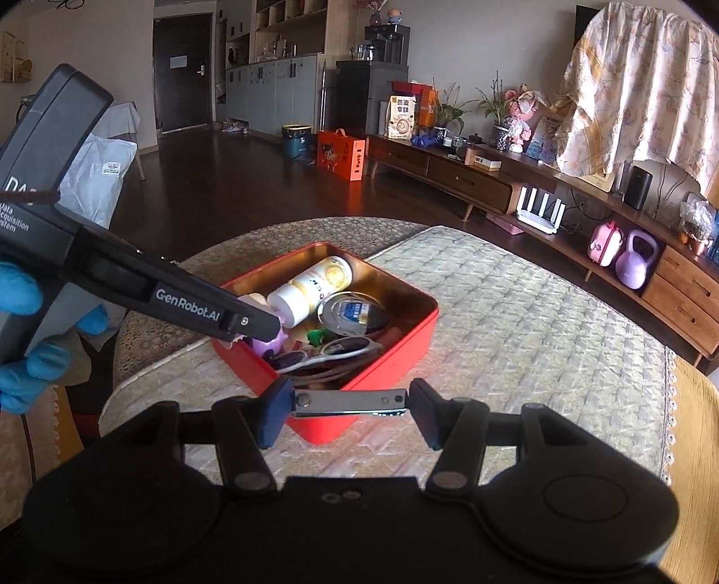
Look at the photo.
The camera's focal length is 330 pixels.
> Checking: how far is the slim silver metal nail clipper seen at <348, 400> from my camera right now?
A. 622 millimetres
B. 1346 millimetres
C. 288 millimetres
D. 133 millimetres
D
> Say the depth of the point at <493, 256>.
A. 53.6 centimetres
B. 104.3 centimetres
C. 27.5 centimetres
A
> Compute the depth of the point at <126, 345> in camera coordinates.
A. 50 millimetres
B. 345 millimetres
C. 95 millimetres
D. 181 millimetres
B
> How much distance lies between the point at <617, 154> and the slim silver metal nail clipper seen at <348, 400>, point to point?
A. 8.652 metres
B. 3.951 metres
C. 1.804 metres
C
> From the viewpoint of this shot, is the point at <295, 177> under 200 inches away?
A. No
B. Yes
B
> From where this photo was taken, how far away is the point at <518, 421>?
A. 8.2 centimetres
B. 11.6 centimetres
A
